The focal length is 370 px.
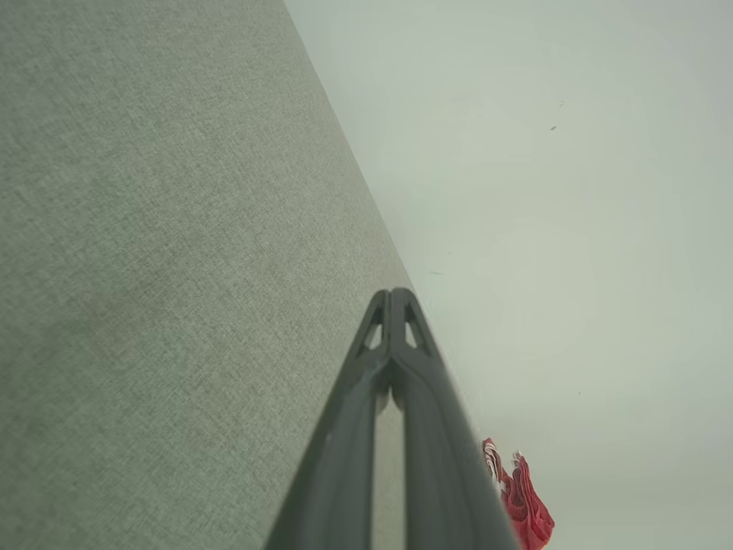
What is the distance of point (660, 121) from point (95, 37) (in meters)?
0.67

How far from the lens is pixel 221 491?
0.17 m

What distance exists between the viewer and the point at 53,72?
0.523 feet

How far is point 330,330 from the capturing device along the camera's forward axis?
0.930ft

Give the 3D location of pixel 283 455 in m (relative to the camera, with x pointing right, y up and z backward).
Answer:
(-0.048, -0.105, -0.212)

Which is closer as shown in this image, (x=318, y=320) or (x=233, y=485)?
(x=233, y=485)

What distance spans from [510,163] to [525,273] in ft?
0.66

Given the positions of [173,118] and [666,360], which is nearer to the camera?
[173,118]

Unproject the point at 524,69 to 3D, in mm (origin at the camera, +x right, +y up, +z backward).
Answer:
(223, 291, -514)

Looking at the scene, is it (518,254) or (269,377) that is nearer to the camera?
(269,377)

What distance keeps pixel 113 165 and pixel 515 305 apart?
25.98 inches

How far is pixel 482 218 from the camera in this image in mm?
618

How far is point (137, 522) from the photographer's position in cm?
13.8

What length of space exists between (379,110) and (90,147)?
462 mm

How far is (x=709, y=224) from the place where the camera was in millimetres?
570

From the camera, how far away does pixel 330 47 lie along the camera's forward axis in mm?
532

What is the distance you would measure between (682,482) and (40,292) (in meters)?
1.30

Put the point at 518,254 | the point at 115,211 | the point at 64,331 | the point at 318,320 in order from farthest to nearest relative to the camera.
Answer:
the point at 518,254
the point at 318,320
the point at 115,211
the point at 64,331

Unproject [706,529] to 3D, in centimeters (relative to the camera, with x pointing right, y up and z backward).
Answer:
(100.2, -75.1, -94.2)

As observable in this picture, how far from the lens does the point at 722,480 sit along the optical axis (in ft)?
2.75

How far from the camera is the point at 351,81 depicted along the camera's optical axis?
1.799 feet

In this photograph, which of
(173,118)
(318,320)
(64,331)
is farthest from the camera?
(318,320)

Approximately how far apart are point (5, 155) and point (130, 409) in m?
0.10
